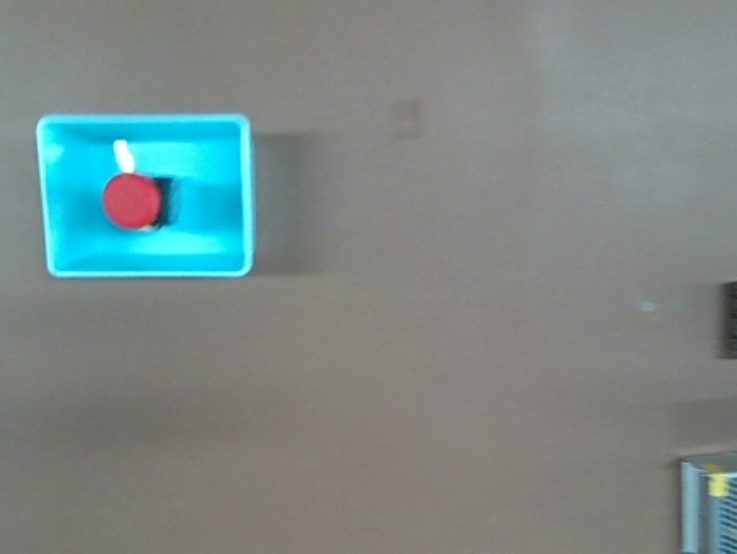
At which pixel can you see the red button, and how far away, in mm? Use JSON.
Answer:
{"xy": [132, 200], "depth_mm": 439}

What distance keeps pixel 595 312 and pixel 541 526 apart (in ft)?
0.624

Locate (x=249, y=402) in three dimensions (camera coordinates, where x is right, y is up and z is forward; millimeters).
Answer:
(-99, -105, 539)

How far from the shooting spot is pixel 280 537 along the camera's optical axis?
1.815 feet

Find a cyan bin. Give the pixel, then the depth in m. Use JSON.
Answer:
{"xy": [224, 185], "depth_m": 0.518}

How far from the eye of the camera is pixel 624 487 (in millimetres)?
560

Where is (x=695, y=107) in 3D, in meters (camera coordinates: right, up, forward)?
(0.249, 0.129, 0.526)

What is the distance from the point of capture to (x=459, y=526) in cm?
55.8

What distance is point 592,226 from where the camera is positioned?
534 mm

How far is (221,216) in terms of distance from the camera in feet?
1.708

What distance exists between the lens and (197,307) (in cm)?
52.8

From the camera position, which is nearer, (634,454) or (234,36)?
(234,36)

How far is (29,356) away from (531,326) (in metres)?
0.415

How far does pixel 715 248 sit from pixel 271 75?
375mm

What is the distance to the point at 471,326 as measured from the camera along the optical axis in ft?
1.768

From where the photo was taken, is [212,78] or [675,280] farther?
[675,280]

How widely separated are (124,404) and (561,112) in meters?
0.422

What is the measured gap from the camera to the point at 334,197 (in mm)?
523
